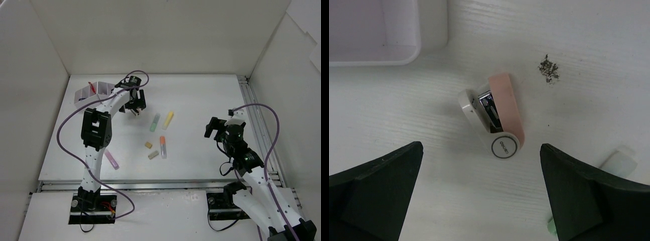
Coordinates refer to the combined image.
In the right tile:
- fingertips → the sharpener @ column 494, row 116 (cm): 2.5
